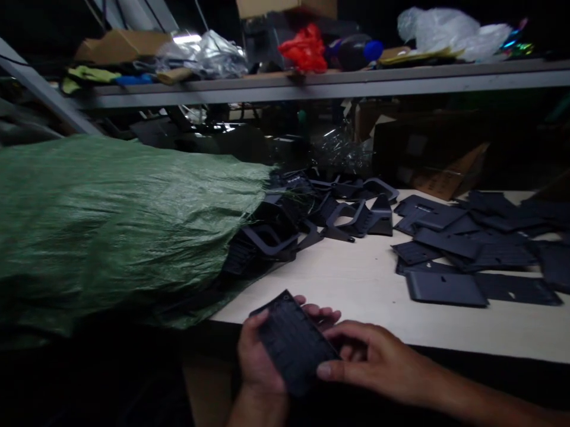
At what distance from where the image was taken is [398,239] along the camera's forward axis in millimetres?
471

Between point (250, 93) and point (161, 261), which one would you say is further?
point (250, 93)

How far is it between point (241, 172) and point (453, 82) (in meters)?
0.46

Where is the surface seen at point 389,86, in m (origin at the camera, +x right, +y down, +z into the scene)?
(0.197, -0.322, 0.326)

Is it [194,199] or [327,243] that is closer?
[194,199]

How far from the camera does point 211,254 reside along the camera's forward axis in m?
0.36

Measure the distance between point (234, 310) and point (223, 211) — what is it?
0.26 m

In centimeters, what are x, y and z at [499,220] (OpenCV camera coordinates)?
(57.4, 2.5, 40.1)

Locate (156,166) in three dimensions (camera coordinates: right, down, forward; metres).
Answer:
(-0.241, -0.120, 0.426)

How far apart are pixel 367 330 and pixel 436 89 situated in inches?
21.69

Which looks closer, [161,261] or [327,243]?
[161,261]

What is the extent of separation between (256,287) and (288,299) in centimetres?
17.0

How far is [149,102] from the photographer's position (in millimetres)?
499

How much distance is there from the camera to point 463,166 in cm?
44.8

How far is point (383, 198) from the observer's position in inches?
21.10

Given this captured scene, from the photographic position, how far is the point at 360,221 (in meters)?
0.51

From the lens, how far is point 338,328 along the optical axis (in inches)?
10.12

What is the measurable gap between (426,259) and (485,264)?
11.6cm

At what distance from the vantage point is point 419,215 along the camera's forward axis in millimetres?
494

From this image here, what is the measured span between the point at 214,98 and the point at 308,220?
16.57 inches

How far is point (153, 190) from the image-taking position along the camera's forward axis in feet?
1.27
